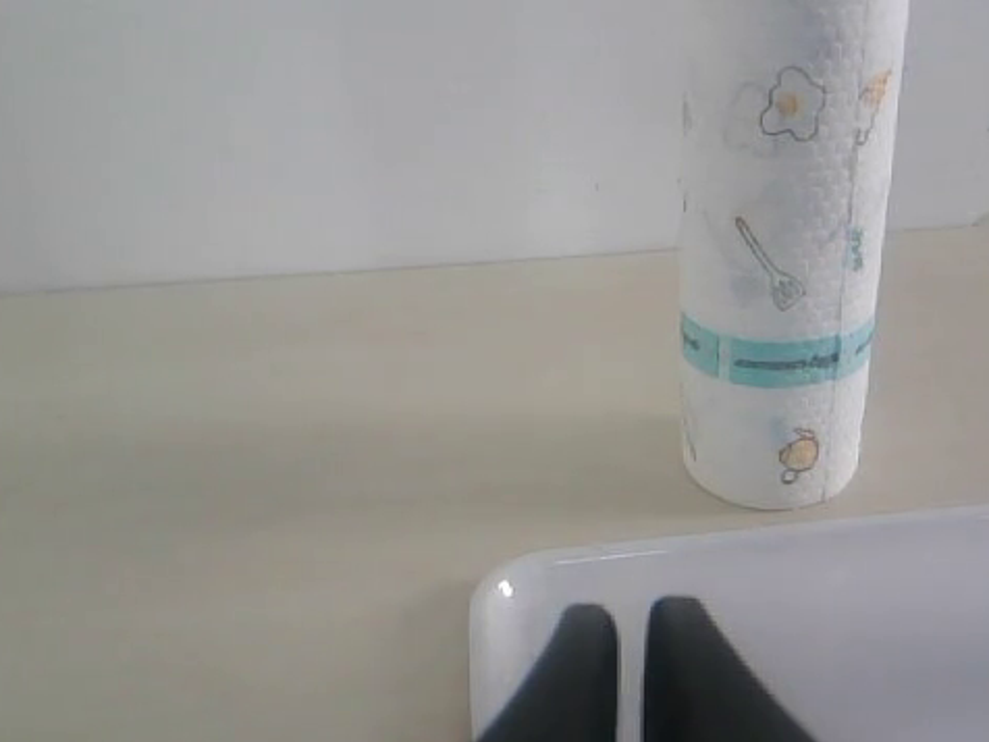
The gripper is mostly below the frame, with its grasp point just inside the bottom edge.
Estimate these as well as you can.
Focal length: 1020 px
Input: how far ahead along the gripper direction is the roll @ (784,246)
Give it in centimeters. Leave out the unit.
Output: 28.0
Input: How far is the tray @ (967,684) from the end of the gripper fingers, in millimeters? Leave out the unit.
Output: 268
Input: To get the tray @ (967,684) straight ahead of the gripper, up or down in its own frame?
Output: down
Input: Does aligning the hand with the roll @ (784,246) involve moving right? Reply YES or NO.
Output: YES
